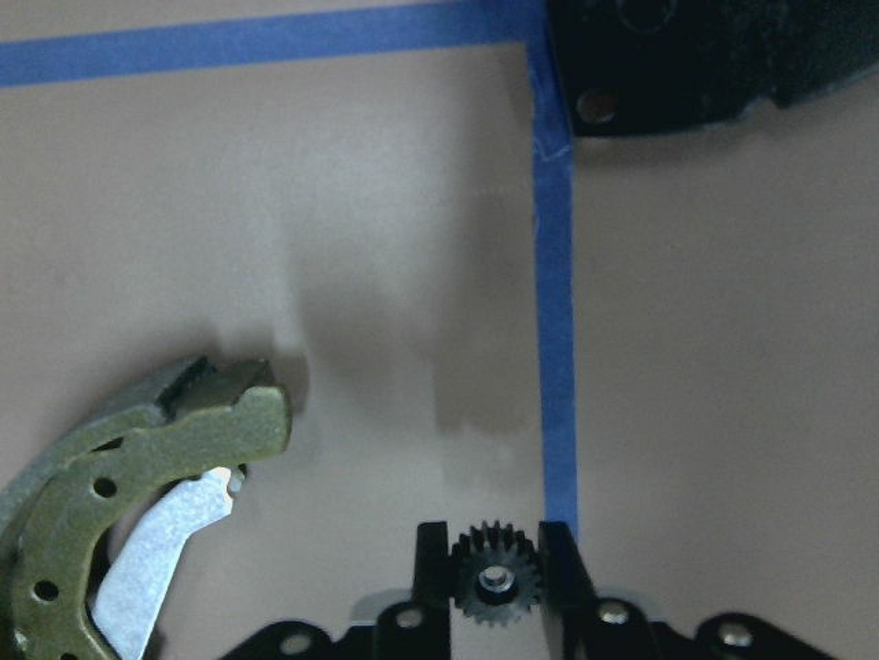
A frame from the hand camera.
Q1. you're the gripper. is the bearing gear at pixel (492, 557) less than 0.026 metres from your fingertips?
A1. Yes.

